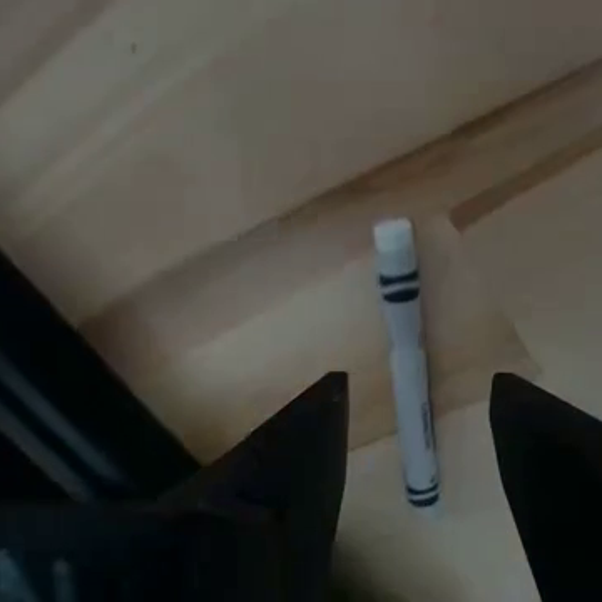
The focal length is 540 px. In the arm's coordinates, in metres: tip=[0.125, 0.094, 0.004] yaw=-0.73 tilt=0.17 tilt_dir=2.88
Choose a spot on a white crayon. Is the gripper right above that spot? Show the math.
White crayon: at (403, 318)
Going straight down, the gripper lands at: (431, 350)
Offset right in the picture ~ -0.007 m
Offset up in the picture ~ 0.009 m
Picture right, in the arm's axes = (cos(yaw), sin(yaw)) = (cos(-0.73), sin(-0.73)) = (0.745, -0.667)
Picture up, in the arm's axes = (-sin(yaw), cos(yaw)) = (0.667, 0.745)
Move = offset right * picture right + offset up * picture up = -0.007 * (0.745, -0.667) + 0.009 * (0.667, 0.745) = (0.001, 0.011) m
Goal = tip + move = (0.125, 0.094) + (0.001, 0.011) = (0.126, 0.105) m
Length of the move = sqrt(0.001**2 + 0.011**2) = 0.011 m
Lined up (within 0.02 m)? 0.011 < 0.02, so yes
